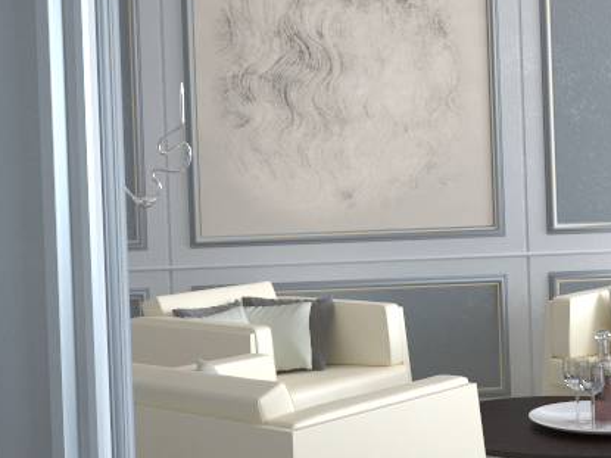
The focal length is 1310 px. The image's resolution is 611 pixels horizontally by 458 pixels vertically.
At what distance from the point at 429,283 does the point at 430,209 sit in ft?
0.99

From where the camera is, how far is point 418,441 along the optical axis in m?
3.04

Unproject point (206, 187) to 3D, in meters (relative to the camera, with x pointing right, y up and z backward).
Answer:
(-0.40, 0.17, -5.33)

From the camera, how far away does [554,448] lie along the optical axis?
150 inches

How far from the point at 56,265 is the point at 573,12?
4.04m

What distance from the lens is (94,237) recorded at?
171 cm

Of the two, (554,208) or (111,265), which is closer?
(111,265)

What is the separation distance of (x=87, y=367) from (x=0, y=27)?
0.46 m

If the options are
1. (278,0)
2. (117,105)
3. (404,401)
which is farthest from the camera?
(278,0)

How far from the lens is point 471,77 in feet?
17.5

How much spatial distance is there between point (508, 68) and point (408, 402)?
2.63 m

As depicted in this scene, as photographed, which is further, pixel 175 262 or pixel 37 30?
pixel 175 262

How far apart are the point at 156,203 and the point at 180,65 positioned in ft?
1.88

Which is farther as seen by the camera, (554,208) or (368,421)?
(554,208)

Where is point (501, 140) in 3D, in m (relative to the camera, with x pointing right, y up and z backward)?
(0.80, 0.36, -5.36)

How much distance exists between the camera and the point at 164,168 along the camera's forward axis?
4807 mm

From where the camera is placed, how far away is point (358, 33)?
5314 mm

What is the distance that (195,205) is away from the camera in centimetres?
532

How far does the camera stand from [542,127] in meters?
5.37

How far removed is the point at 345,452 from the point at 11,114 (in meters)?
1.41

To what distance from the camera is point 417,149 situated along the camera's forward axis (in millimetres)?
5353

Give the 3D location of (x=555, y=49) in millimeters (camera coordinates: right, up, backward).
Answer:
(1030, 740, -5352)

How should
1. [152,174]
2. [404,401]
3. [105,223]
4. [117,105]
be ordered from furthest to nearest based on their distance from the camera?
[152,174] → [404,401] → [117,105] → [105,223]
